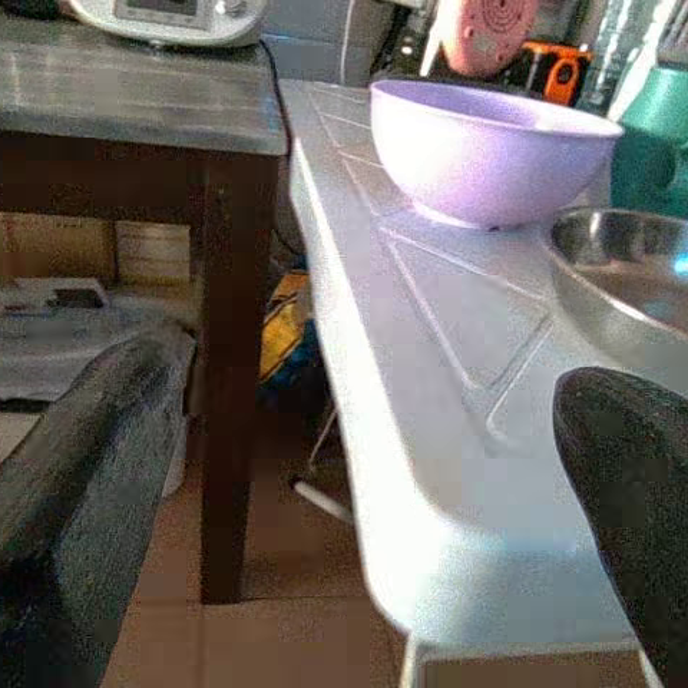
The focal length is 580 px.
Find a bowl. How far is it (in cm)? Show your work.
Pixel: (482, 158)
Opposite edges: (374, 140), (592, 178)
Size in pixels = sqrt((592 - 374)^2 + (178 - 140)^2) = 221 px
Actual size ≈ 12.0 cm
Depth = focal length * actual size / size in pixels = 580 * 12.0 / 221 = 31.5 cm
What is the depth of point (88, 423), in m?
0.071
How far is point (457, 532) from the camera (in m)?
0.150
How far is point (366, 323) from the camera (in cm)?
22.9
